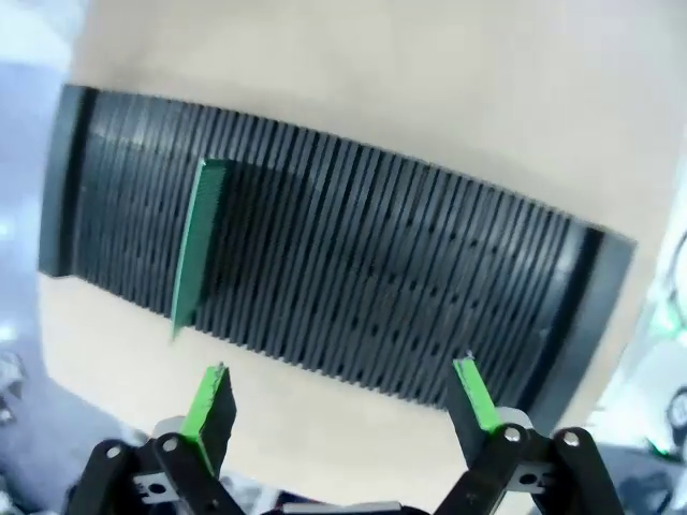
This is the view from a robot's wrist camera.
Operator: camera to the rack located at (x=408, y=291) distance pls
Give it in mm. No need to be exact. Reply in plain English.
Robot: The range from the camera to the rack located at (x=408, y=291) is 276 mm.
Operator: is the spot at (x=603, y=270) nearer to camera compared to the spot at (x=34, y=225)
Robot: yes
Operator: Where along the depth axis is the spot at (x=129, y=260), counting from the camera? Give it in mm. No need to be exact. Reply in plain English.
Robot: Along the camera's viewing axis, the spot at (x=129, y=260) is 303 mm out.
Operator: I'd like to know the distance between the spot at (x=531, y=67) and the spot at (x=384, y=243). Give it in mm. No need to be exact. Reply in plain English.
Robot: Measured in 3D, the distance from the spot at (x=531, y=67) to the spot at (x=384, y=243) is 184 mm.
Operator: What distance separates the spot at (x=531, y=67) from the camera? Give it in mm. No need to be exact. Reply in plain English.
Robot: Along the camera's viewing axis, the spot at (x=531, y=67) is 251 mm out.
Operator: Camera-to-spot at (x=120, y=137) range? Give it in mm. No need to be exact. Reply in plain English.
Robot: The spot at (x=120, y=137) lies at roughly 281 mm from the camera.
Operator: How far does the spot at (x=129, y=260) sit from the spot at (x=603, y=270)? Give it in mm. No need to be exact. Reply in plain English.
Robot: The distance of the spot at (x=603, y=270) from the spot at (x=129, y=260) is about 375 mm.
